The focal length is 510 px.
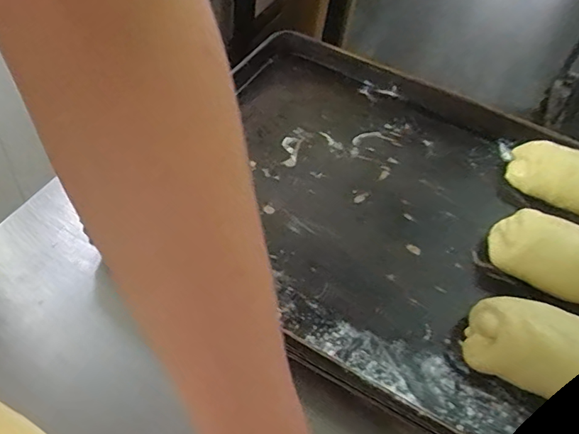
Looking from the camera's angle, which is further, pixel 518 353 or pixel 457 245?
pixel 457 245

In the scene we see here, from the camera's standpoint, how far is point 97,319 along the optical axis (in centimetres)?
45.8

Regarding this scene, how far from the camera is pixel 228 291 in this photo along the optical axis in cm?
23.2

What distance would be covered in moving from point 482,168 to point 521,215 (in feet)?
0.35

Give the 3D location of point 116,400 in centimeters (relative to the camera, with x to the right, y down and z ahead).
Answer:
(-14.2, 15.1, 41.2)

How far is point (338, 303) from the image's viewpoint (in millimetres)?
466

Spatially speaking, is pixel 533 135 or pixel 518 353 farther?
pixel 533 135

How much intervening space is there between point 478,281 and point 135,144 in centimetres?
39.1

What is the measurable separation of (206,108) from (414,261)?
13.40 inches

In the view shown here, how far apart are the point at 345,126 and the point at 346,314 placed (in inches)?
10.23

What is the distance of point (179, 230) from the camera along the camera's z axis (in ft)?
0.76

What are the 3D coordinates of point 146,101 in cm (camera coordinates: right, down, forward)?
(-6.2, -5.0, 21.8)

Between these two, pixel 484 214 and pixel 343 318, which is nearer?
pixel 343 318

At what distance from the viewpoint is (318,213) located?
1.774 ft

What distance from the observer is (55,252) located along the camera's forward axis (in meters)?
0.49

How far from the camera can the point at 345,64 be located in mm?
700

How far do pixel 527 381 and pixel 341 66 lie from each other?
448 millimetres

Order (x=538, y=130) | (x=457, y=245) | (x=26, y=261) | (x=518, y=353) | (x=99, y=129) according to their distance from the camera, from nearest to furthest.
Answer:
(x=99, y=129) → (x=518, y=353) → (x=26, y=261) → (x=457, y=245) → (x=538, y=130)

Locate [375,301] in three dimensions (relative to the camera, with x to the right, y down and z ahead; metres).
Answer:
(0.078, 0.076, 0.474)

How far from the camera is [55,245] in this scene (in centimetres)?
50.2

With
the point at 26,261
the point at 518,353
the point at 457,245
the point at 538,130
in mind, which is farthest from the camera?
the point at 538,130

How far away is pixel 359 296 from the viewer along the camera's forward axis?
1.556 feet

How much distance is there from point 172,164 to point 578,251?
0.42m
